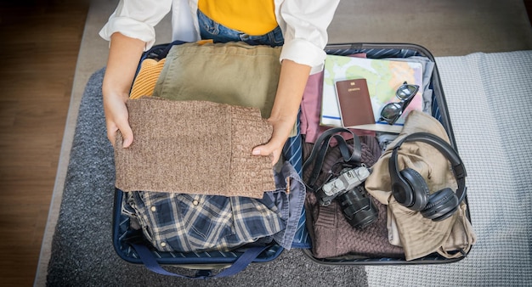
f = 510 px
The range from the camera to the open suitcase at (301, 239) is 126.1 cm.
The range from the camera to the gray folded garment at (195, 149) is 106.9 cm.
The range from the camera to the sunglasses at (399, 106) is 127.8 cm.
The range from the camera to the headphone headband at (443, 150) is 122.1 cm.
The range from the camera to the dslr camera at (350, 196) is 122.3 cm.
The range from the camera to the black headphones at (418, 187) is 113.6 cm.
